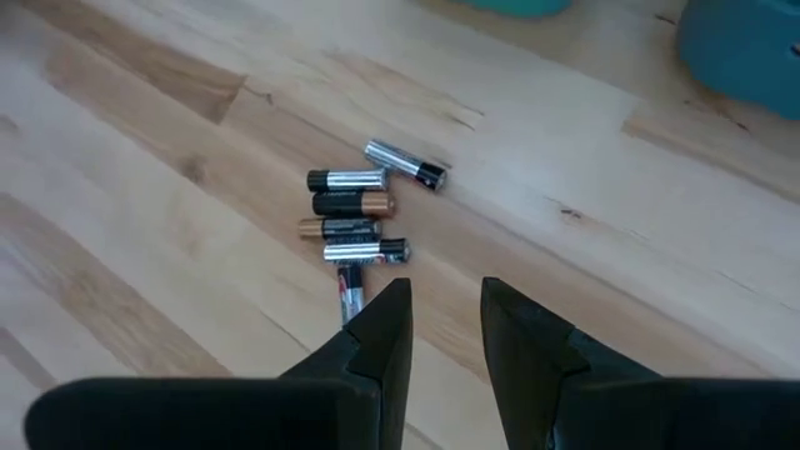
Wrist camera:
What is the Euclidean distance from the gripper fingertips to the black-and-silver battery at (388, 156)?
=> 0.143 metres.
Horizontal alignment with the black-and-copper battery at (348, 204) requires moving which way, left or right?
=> Left.
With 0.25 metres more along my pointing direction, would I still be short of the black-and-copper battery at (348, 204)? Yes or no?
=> No.
